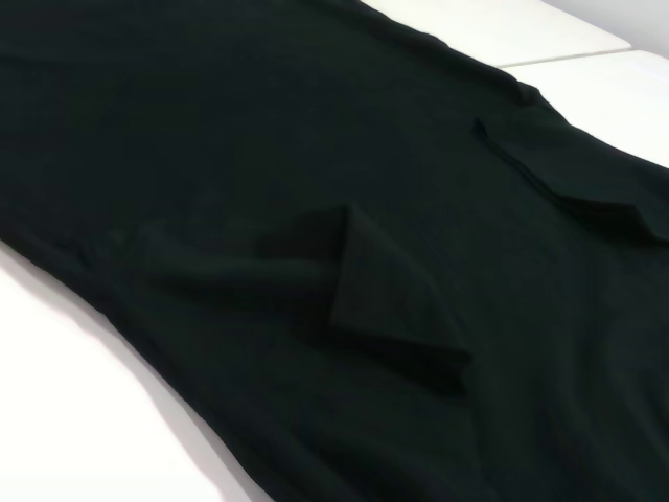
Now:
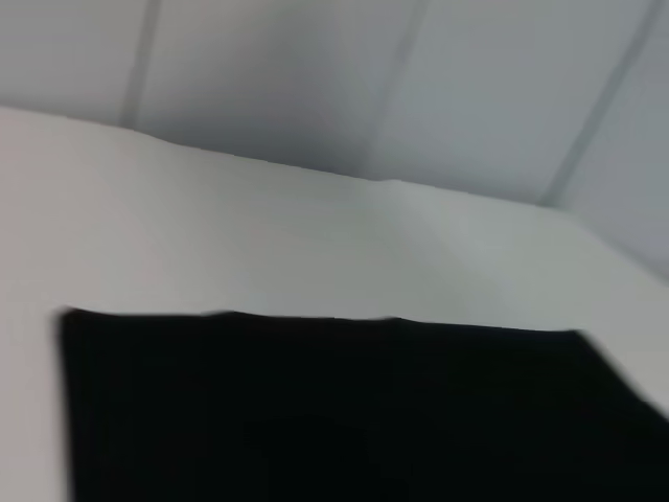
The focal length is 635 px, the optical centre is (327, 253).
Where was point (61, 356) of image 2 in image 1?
out of view
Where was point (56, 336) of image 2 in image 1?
out of view
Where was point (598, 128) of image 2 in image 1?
out of view
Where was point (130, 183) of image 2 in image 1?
out of view
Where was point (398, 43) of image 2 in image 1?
out of view
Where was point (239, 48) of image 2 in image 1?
out of view
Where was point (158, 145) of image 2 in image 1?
out of view
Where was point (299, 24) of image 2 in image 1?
out of view
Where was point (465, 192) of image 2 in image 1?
out of view
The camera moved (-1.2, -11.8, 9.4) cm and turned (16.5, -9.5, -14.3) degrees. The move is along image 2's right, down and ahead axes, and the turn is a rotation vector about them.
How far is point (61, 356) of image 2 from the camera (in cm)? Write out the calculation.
Same point in image 1: out of view, so can't triangulate
Depth by eye ≈ 37.9 cm
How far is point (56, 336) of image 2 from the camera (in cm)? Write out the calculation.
Same point in image 1: out of view, so can't triangulate
Depth by eye ≈ 39.4 cm
